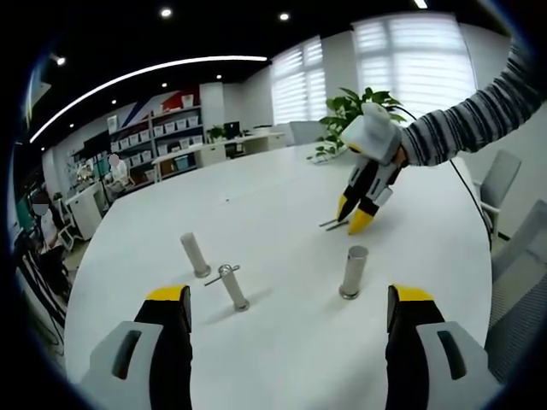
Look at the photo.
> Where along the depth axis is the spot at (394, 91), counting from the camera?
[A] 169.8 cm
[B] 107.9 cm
A
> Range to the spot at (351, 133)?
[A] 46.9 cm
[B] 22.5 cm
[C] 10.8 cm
B
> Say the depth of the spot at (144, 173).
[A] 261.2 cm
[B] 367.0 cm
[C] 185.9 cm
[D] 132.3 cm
B
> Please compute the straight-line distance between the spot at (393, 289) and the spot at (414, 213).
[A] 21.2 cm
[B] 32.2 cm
B
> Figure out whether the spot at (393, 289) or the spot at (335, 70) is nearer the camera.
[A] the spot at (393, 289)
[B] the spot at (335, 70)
A
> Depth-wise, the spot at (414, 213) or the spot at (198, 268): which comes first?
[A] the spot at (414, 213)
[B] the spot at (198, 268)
B
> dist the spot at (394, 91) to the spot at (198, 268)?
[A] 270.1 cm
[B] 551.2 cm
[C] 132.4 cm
A
